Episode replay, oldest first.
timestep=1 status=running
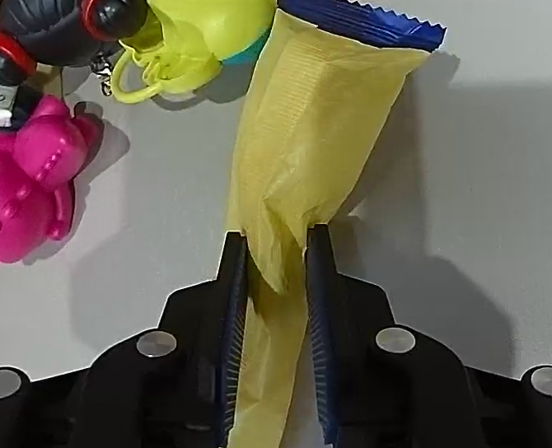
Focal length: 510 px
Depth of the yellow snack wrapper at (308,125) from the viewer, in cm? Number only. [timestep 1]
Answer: 10.9
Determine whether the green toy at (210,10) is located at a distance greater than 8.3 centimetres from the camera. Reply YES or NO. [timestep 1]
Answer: YES.
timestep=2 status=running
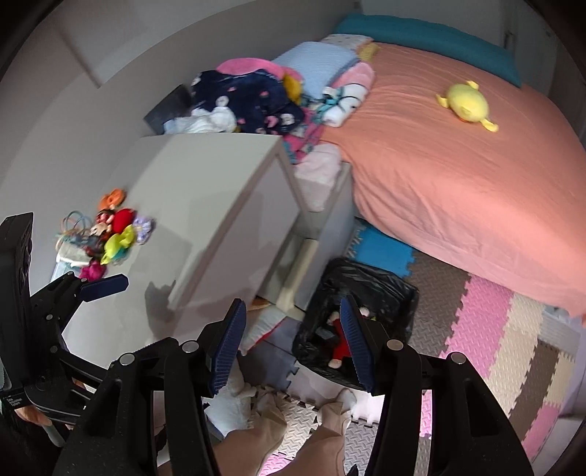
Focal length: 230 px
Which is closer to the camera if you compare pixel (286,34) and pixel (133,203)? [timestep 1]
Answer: pixel (286,34)
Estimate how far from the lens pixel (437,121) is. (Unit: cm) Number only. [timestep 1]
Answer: 14.2
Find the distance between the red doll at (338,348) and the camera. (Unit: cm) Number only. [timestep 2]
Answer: 70.9
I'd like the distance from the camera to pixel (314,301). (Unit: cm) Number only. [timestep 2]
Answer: 71.5
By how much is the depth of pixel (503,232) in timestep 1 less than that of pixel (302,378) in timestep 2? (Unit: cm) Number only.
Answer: 67.2
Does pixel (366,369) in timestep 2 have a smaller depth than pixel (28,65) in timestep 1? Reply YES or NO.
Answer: YES.
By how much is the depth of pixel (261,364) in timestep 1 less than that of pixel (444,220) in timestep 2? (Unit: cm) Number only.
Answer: 48.5
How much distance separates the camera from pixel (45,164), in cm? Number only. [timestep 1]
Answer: 15.3
